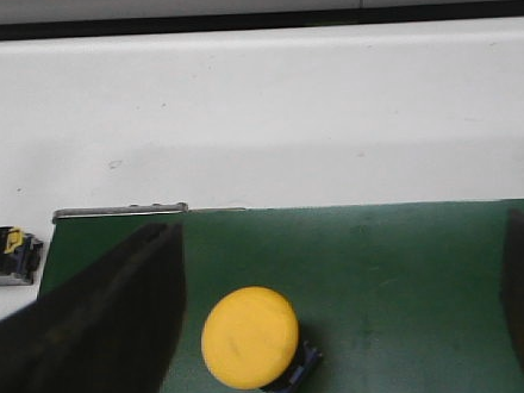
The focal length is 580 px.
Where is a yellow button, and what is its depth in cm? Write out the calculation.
Position in the image: (249, 342)
Edge pixels: (201, 338), (298, 338)
Apparent span = 298 - 201 = 97 px
Physical span ≈ 3.9 cm
Depth = focal length × physical span / apparent span = 580 × 3.9 / 97 = 23.3 cm
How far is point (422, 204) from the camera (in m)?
0.319
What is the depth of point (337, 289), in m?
0.302
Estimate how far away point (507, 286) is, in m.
0.112
